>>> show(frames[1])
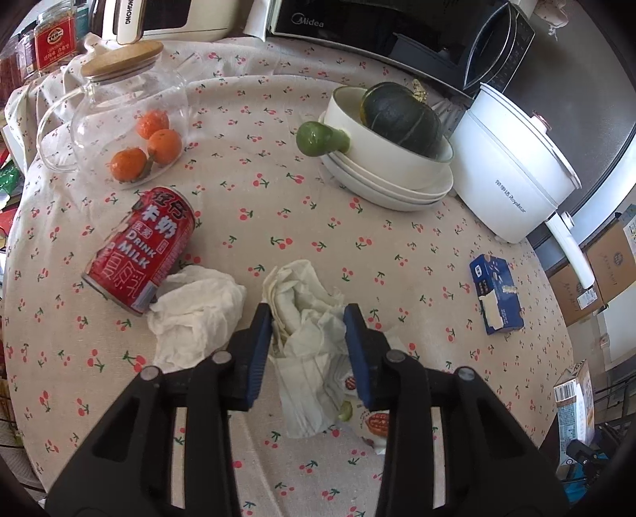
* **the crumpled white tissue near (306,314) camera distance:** 116 mm.
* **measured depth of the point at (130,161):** 173 mm.
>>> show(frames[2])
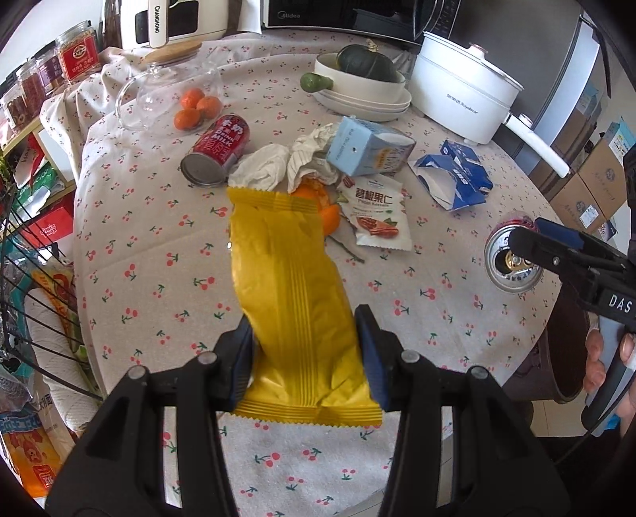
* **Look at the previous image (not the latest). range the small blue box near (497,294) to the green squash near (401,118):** 206 mm.
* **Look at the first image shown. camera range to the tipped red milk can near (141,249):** 120 mm.
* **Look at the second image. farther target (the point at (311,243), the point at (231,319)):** The point at (231,319).
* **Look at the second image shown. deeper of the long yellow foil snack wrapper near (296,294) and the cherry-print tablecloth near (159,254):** The cherry-print tablecloth.
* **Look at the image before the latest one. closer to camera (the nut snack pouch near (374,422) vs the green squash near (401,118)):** The nut snack pouch.
